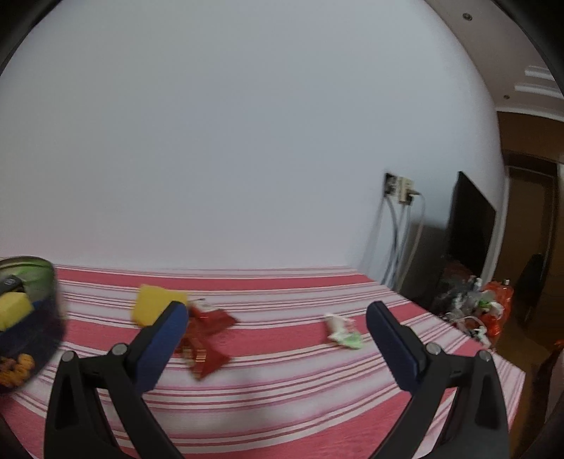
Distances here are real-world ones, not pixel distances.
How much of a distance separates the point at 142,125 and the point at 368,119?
561mm

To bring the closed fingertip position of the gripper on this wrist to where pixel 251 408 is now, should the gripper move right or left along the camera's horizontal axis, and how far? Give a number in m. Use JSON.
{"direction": "left", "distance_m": 0.022}

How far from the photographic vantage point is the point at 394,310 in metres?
0.354

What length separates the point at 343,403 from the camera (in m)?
0.161

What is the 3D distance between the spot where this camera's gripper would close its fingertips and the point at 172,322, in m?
0.063

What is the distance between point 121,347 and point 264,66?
20.52 inches

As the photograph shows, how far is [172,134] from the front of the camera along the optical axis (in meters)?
0.344

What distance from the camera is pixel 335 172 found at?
0.503 m

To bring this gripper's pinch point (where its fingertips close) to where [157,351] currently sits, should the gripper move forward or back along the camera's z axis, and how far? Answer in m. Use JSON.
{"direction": "back", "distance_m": 0.057}

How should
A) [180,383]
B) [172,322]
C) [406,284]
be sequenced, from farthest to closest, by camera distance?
[406,284] → [180,383] → [172,322]

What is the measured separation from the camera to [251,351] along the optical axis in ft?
0.764

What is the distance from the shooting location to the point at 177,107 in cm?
32.8

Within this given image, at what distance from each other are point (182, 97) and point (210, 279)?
1.205ft

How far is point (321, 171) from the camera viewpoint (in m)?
0.488

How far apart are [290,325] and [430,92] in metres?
1.046

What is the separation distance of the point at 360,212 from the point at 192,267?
1.501 feet

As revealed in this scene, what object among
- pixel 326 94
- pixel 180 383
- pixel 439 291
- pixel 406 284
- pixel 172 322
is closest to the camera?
pixel 172 322

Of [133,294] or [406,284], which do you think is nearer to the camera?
[133,294]

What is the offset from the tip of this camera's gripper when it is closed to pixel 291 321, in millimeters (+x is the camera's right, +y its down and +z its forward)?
(24, 82, 176)

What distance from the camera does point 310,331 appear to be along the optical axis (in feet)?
0.936

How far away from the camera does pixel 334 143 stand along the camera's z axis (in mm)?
481

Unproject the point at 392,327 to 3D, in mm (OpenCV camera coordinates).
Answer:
(51, 38, 79)

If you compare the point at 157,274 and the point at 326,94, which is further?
the point at 326,94

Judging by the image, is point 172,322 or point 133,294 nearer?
point 172,322

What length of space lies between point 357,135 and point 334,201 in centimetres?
20.0

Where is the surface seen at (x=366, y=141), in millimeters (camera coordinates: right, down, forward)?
(254, -276, 514)

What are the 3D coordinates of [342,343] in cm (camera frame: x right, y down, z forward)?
(8.9, 13.2, 24.9)
